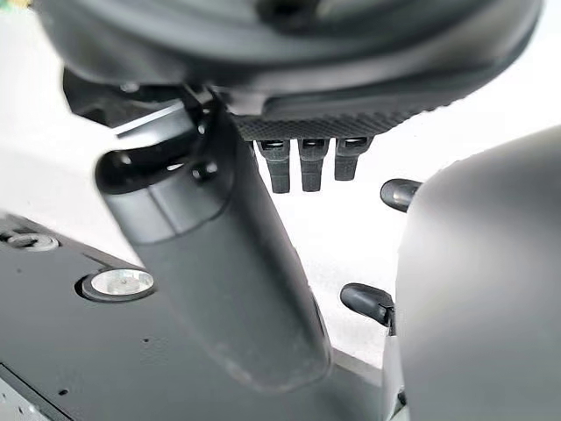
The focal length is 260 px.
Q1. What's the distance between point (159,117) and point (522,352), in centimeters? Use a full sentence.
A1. The estimated distance from point (522,352) to point (159,117) is 13.4 cm.

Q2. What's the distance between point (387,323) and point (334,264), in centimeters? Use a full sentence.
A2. The estimated distance from point (334,264) to point (387,323) is 15.7 cm.

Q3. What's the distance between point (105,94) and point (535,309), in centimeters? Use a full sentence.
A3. The estimated distance from point (535,309) to point (105,94) is 14.3 cm.

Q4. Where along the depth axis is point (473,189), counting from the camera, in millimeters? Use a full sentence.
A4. Point (473,189) has a depth from the camera of 134 mm.

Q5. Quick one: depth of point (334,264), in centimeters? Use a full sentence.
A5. Point (334,264) sits 60.3 cm from the camera.

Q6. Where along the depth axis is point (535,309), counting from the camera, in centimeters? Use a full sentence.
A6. The distance from the camera to point (535,309) is 9.1 cm.

